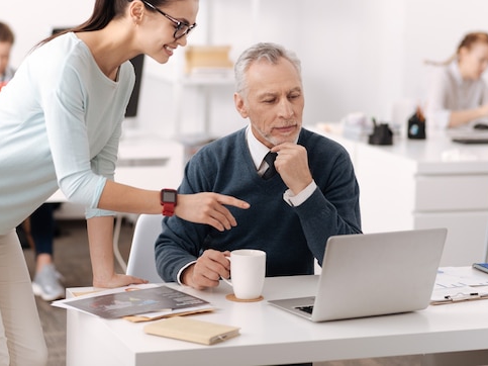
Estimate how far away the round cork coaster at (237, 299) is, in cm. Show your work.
Opposite edges: (226, 297), (262, 299)
True size: about 7.6 cm
Size in the image = sqrt((262 - 226)^2 + (299 - 297)^2) = 36 px
Focal length: about 1610 px
Distance from the camera = focal length * true size / size in the image = 1610 * 7.6 / 36 = 339.9 cm
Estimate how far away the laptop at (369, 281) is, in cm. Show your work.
Opposite edges: (269, 301), (434, 289)
True size: about 32.6 cm
Size in the image = sqrt((434 - 269)^2 + (301 - 289)^2) = 165 px
Distance from the camera = focal length * true size / size in the image = 1610 * 32.6 / 165 = 318.1 cm
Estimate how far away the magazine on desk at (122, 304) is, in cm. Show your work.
Opposite edges: (51, 305), (209, 302)
True size: about 32.3 cm
Size in the image = sqrt((209 - 51)^2 + (305 - 302)^2) = 158 px
Distance from the camera = focal length * true size / size in the image = 1610 * 32.3 / 158 = 329.1 cm
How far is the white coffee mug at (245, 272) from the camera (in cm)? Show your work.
Opposite edges: (244, 249), (244, 301)
True size: about 10.8 cm
Size in the image = 301 - 249 = 52 px
Distance from the camera = focal length * true size / size in the image = 1610 * 10.8 / 52 = 334.4 cm
